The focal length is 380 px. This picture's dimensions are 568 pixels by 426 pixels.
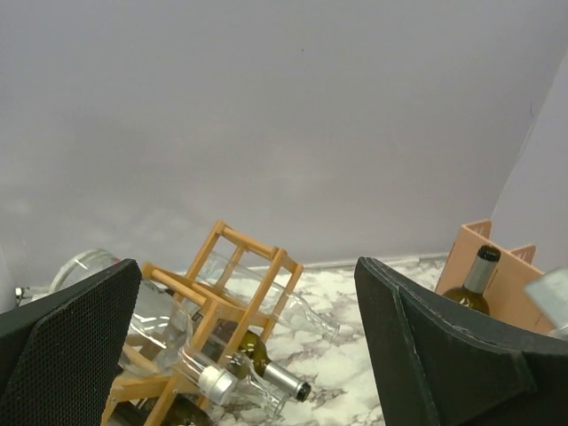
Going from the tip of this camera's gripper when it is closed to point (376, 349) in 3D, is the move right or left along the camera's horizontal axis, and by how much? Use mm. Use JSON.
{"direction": "right", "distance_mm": 45}

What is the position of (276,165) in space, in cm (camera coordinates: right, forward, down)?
(-1.7, 81.9, -10.1)

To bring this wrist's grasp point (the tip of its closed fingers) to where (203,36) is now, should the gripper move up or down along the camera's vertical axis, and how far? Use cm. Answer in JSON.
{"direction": "up", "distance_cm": 32.1}

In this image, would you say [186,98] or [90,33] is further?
[186,98]

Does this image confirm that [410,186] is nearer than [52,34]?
No

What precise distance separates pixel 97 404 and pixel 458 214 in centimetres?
108.7

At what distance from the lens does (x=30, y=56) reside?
59.0cm

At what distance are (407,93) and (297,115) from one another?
0.246 meters

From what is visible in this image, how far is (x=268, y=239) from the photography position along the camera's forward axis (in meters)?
0.909

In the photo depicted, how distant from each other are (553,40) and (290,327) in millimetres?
841

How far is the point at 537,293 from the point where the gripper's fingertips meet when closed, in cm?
15.4

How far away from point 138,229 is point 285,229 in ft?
1.085

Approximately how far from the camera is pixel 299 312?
795 millimetres

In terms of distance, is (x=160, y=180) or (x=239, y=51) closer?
(x=239, y=51)

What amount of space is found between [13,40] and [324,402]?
75.8 centimetres

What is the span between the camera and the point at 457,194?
3.348ft

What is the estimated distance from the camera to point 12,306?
2.473ft

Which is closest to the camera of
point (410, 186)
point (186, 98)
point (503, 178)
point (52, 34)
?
point (52, 34)

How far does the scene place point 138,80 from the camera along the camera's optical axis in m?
0.654

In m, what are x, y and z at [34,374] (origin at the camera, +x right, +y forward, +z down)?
(-0.052, 0.077, 0.034)

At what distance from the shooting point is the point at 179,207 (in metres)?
0.799

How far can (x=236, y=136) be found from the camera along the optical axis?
2.489 feet

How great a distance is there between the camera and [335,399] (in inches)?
25.11

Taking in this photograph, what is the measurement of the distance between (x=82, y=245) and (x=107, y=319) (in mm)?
757

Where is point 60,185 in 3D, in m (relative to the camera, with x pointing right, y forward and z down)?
(-0.423, 0.703, -0.053)

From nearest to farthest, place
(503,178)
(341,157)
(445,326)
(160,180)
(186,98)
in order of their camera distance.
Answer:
(445,326) → (186,98) → (160,180) → (341,157) → (503,178)

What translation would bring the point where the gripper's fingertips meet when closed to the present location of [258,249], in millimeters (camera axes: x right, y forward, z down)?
(-26, 459, 38)
